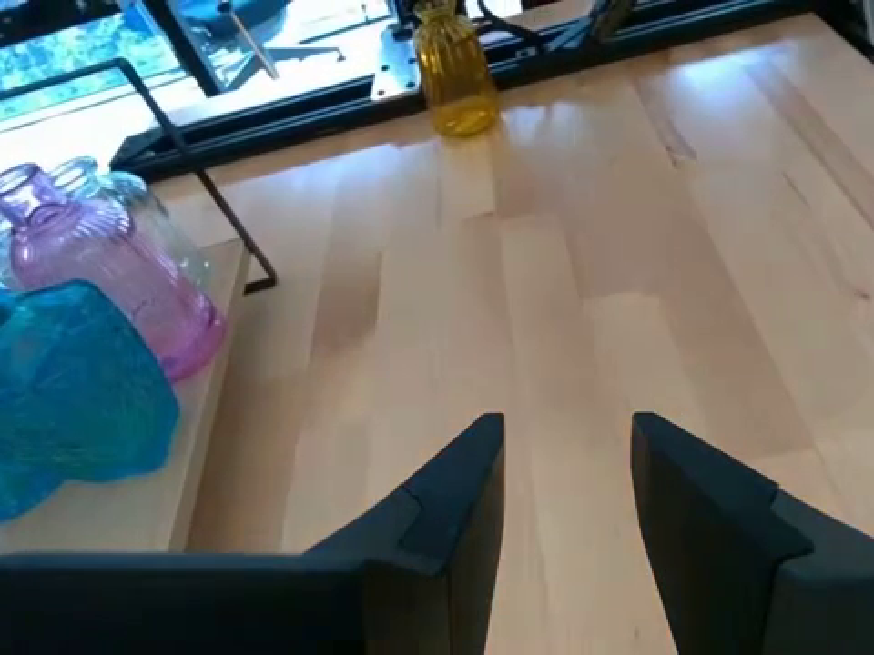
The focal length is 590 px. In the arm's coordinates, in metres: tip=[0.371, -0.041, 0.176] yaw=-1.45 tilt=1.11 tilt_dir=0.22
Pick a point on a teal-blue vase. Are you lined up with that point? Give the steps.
Teal-blue vase: at (51, 406)
Going straight down, the gripper lands: below the image
Offset right in the image ≈ -0.229 m
Offset up in the image ≈ 0.088 m
Image right, in the arm's axes = (cos(yaw), sin(yaw)) = (cos(-1.45), sin(-1.45)) = (0.121, -0.993)
Image up, in the arm's axes = (-sin(yaw), cos(yaw)) = (0.993, 0.121)
Move = offset right * image right + offset up * image up = -0.229 * (0.121, -0.993) + 0.088 * (0.993, 0.121) = (0.060, 0.238) m
Goal = tip + move = (0.371, -0.041) + (0.060, 0.238) = (0.431, 0.197) m
Length of the move = sqrt(0.060^2 + 0.238^2) = 0.245 m
Lined up (within 0.02 m)? 0.245 >= 0.02, so no
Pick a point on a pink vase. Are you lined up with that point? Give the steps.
Pink vase: at (79, 242)
Going straight down, the gripper lands: below the image
Offset right in the image ≈ -0.239 m
Offset up in the image ≈ 0.170 m
Image right, in the arm's axes = (cos(yaw), sin(yaw)) = (cos(-1.45), sin(-1.45)) = (0.121, -0.993)
Image up, in the arm's axes = (-sin(yaw), cos(yaw)) = (0.993, 0.121)
Move = offset right * image right + offset up * image up = -0.239 * (0.121, -0.993) + 0.170 * (0.993, 0.121) = (0.140, 0.258) m
Goal = tip + move = (0.371, -0.041) + (0.140, 0.258) = (0.511, 0.217) m
Length of the move = sqrt(0.140^2 + 0.258^2) = 0.294 m
Lined up (within 0.02 m)? 0.294 >= 0.02, so no
